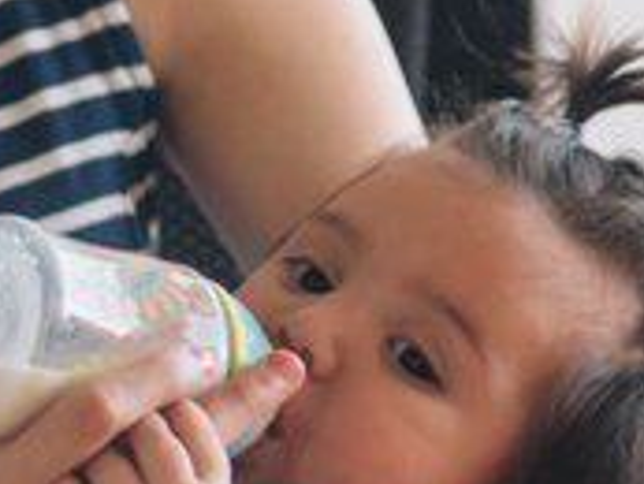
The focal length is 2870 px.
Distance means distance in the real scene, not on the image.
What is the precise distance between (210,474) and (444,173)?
26 cm

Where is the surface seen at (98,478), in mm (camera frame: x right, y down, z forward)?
(-82, 87, 1053)

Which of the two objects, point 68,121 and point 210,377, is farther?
point 68,121

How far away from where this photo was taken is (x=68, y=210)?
4.47 ft

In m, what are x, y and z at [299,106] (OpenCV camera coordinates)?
(-0.01, -0.07, 1.43)

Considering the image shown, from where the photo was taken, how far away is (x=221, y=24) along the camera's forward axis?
4.71 feet

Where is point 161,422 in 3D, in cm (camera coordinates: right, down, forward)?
(-6, 7, 104)

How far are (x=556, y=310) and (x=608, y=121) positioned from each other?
1.46 m

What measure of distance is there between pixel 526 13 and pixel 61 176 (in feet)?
2.47

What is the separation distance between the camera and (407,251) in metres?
1.22

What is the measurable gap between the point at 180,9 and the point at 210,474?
45 centimetres

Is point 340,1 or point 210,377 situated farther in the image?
point 340,1

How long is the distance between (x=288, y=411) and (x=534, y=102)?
0.98ft

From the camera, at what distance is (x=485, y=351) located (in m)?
1.20

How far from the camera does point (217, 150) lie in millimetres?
1451

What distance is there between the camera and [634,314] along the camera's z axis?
1253 millimetres

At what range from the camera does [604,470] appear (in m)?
1.22

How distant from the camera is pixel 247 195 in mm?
1439

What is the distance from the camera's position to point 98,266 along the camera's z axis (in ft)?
3.58

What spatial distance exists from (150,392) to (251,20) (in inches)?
16.9
